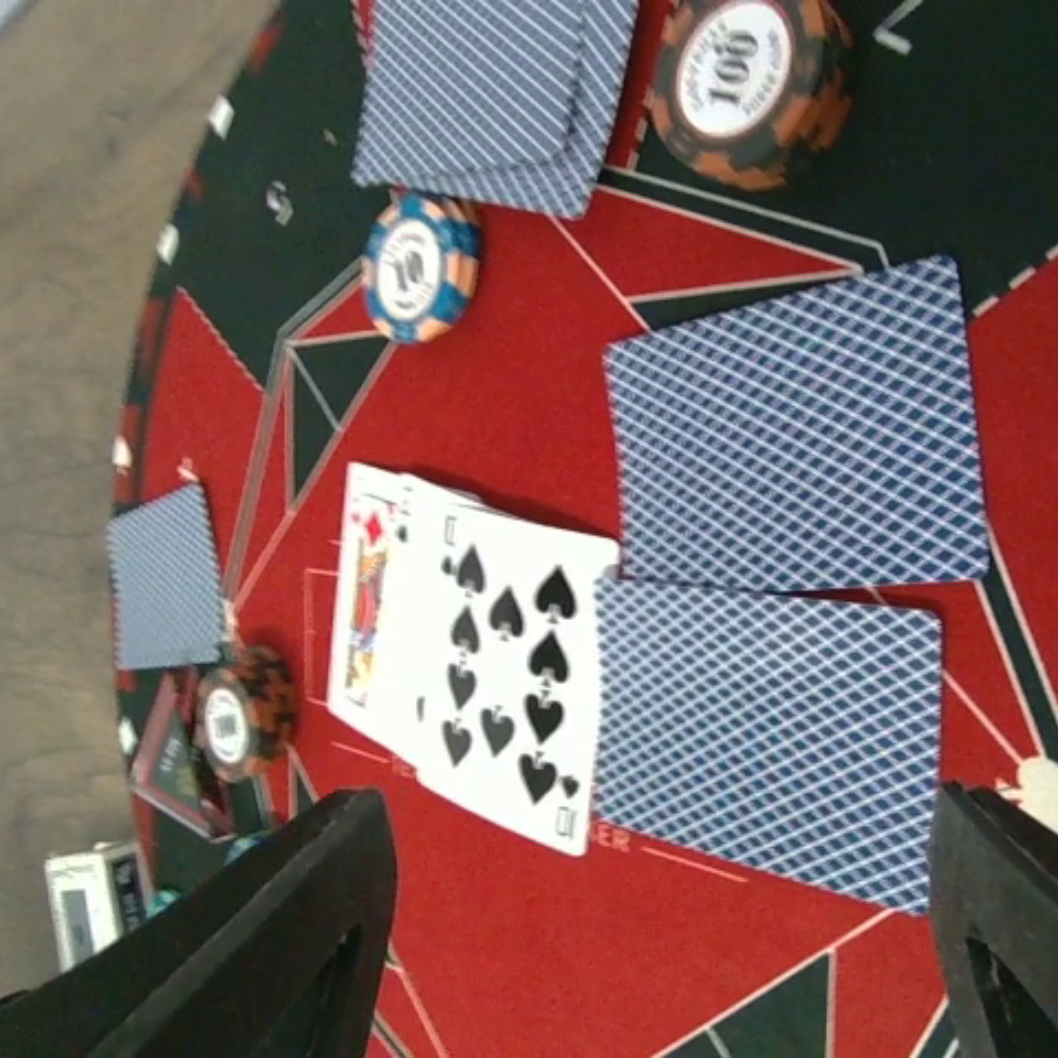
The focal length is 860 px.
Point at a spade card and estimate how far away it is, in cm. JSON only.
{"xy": [505, 627], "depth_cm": 23.3}
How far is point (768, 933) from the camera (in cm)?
19.2
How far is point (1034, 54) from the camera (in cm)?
15.3
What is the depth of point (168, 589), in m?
0.350
